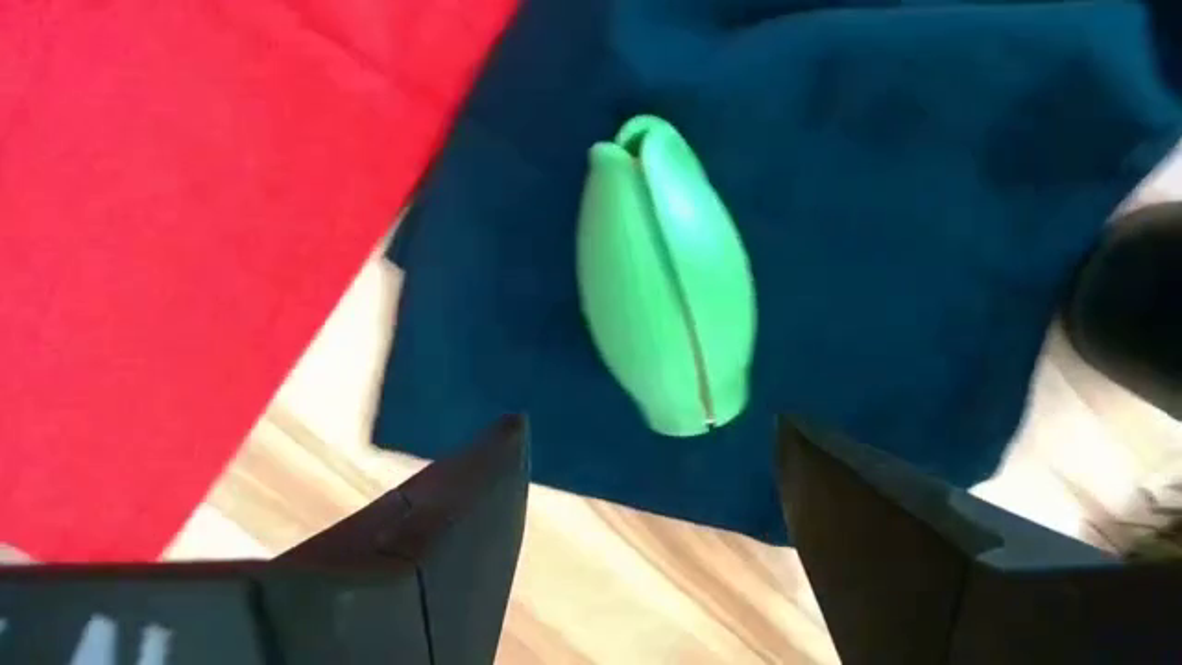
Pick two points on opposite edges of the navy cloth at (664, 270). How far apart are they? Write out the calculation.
Physical span ≈ 22.9 cm
Edges: (406, 269), (1071, 273)
Span in pixels = √((1071 - 406)² + (273 - 269)²) = 665 px
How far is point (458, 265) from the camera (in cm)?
19.2
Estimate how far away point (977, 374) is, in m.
0.22
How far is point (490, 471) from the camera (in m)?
0.08
